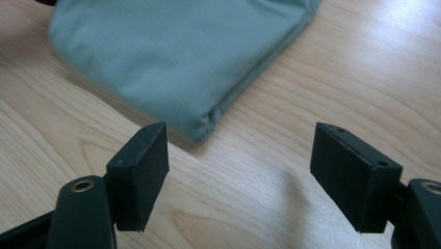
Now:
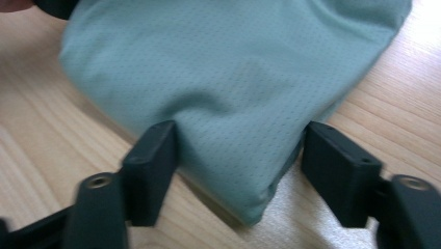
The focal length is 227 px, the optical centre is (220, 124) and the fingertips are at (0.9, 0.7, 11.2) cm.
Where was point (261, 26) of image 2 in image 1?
[204, 9]
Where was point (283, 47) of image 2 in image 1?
[221, 24]
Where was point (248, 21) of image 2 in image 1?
[194, 6]
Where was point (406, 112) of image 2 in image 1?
[315, 68]
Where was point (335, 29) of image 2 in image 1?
[260, 9]
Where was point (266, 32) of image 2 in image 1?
[208, 14]
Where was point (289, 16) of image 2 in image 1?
[226, 1]
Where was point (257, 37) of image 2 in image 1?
[201, 18]
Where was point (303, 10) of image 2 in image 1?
out of view
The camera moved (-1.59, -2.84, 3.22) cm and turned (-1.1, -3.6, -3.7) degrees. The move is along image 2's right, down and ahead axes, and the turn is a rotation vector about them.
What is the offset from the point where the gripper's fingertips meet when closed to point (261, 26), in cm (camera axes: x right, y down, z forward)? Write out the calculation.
In image 1: (204, 9)
Lens distortion: small
Without the rotation = (204, 9) rotated by (1.1, 3.6, 3.7) degrees = (226, 3)
Disparity in x = 226 - 261 = -35 px
Pixels from centre = 226 - 220 = 6 px
Depth = (focal length × move right - pixels from centre × move ahead) / disparity = (227 × (-1.59) - 6 × 3.22) / (-35) = (-360.93 - 19.32) / (-35) = -380.25 / (-35) = 10.9 cm
Right of the camera = (x - centre x) × depth / focal length = (261 - 220) × 10.9 / 227 = 2.0 cm
Down from the camera = (y - centre y) × depth / focal length = (26 - 124) × 10.9 / 227 = -4.7 cm
Offset = (right, down, depth) - fingertips = (2.0, -4.7, 10.9) - (0.9, 0.7, 11.2) = (1.1, -5.4, -0.3) cm
Is that point where the fingertips would close? no
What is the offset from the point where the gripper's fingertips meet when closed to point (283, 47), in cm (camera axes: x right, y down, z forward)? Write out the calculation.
In image 1: (221, 24)
Lens distortion: small
Without the rotation = (221, 24) rotated by (1.1, 3.6, 3.7) degrees = (242, 19)
Disparity in x = 242 - 283 = -41 px
Pixels from centre = 242 - 220 = 22 px
Depth = (focal length × move right - pixels from centre × move ahead) / disparity = (227 × (-1.59) - 22 × 3.22) / (-41) = (-360.93 - 70.84) / (-41) = -431.77 / (-41) = 10.5 cm
Right of the camera = (x - centre x) × depth / focal length = (283 - 220) × 10.5 / 227 = 2.9 cm
Down from the camera = (y - centre y) × depth / focal length = (47 - 124) × 10.5 / 227 = -3.6 cm
Offset = (right, down, depth) - fingertips = (2.9, -3.6, 10.5) - (0.9, 0.7, 11.2) = (2.0, -4.3, -0.7) cm
Is that point where the fingertips would close? no
